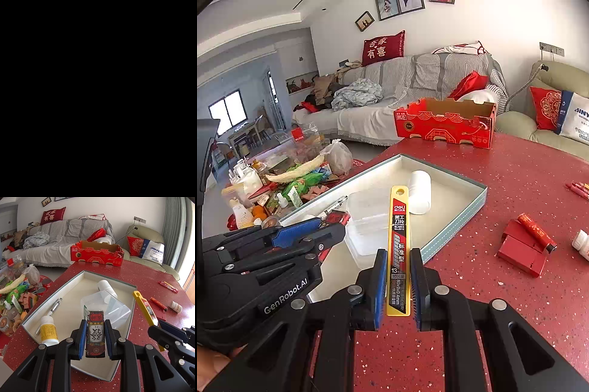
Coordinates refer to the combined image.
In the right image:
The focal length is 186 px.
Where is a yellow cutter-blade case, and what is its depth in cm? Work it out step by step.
Position in the image: (398, 241)
Edges: (388, 251), (409, 251)
Apparent span = 409 - 388 = 21 px
True span ≈ 1.4 cm
Distance from the camera = focal length * true span / apparent span = 186 * 1.4 / 21 = 12.4 cm
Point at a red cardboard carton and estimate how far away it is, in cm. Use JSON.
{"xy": [446, 123], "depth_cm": 46.3}
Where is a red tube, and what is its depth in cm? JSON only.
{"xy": [536, 232], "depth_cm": 20.6}
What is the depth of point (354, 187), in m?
0.351
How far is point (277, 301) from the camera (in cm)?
6.4
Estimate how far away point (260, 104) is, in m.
3.404
